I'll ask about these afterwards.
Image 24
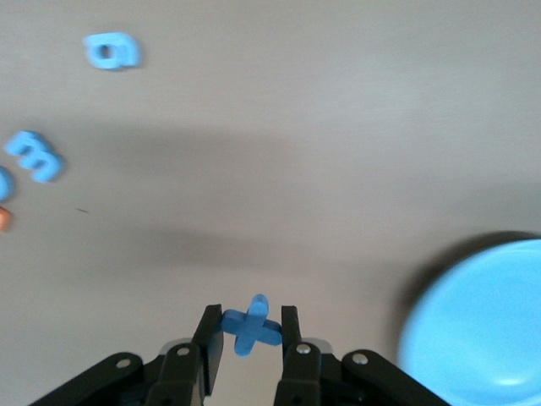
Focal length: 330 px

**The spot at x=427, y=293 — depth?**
I'd say 266 millimetres.

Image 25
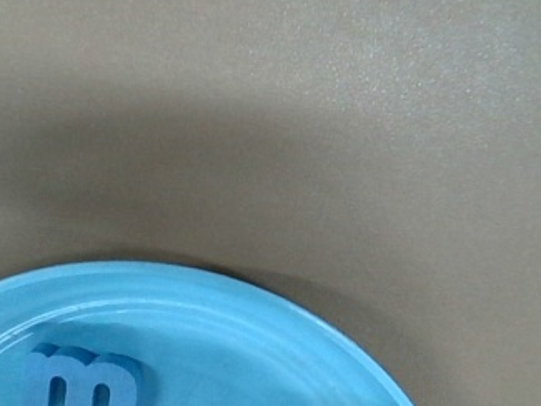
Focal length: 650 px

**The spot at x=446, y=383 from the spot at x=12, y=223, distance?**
Around 144 millimetres.

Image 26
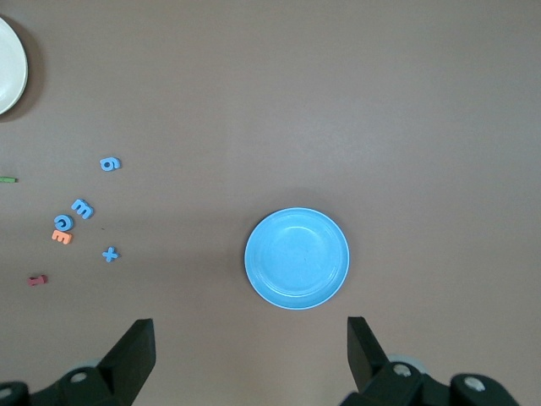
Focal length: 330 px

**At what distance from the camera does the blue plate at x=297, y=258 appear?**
The blue plate at x=297, y=258 sits about 634 millimetres away.

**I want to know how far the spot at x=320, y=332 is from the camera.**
Roughly 654 millimetres from the viewpoint.

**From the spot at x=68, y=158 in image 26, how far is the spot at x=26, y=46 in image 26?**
Estimated: 217 millimetres.

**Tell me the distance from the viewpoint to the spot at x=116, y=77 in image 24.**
Its depth is about 240 millimetres.

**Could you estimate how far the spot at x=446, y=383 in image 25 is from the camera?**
The camera is 201 millimetres from the spot at x=446, y=383 in image 25.

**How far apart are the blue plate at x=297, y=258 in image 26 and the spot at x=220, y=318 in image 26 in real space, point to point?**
198 millimetres or so.

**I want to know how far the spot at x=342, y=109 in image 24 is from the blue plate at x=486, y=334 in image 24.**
approx 231 millimetres

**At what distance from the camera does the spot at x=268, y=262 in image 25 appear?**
Around 196 millimetres.

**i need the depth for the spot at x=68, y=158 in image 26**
Roughly 622 millimetres from the viewpoint.

